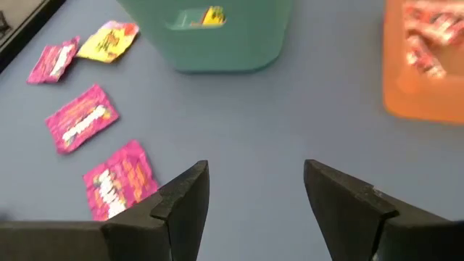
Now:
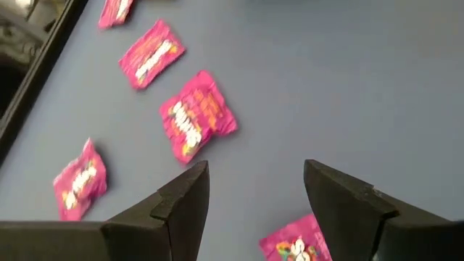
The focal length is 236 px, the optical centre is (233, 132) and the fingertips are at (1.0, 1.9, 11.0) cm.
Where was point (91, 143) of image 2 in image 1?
out of view
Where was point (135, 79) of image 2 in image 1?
[61, 141]
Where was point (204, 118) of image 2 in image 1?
[130, 189]
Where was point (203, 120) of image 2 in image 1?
[129, 192]
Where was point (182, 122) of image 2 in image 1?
[106, 193]
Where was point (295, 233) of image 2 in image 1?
out of view
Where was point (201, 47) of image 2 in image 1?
[135, 116]
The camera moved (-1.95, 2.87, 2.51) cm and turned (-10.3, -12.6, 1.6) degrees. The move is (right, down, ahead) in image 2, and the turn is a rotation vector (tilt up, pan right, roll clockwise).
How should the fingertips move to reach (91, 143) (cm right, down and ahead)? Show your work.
Match in image 1: out of view, so can't triangulate
Depth ≈ 28.2 cm
Right of the camera ≈ -17.2 cm
Down from the camera ≈ 1.3 cm
From the fingertips = (right, down, depth) − fingertips = (-17.2, 1.3, 28.2) − (1.0, 1.9, 11.0) = (-18.2, -0.6, 17.2) cm
Would closing now pinch that exact spot? no
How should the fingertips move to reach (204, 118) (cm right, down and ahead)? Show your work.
Match in image 1: (130, 189)
Lens distortion: small
With the camera's turn undone = (130, 189) rotated by (10.3, 12.6, -1.6) degrees = (190, 145)
Parallax in y = 145 − 118 = 27 px
Pixels from centre = 145 − 132 = 13 px
Depth = (focal length × move down − pixels from centre × move ahead) ÷ parallax = (236 × 2.87 − 13 × 2.51) ÷ 27 = (677.32 − 32.63) ÷ 27 = 644.69 ÷ 27 = 23.9 cm
Right of the camera = (x − centre x) × depth ÷ focal length = (204 − 233) × 23.9 ÷ 236 = -2.9 cm
Down from the camera = (y − centre y) × depth ÷ focal length = (118 − 132) × 23.9 ÷ 236 = -1.4 cm
From the fingertips = (right, down, depth) − fingertips = (-2.9, -1.4, 23.9) − (1.0, 1.9, 11.0) = (-3.9, -3.3, 12.9) cm
Would closing now pinch that exact spot? no
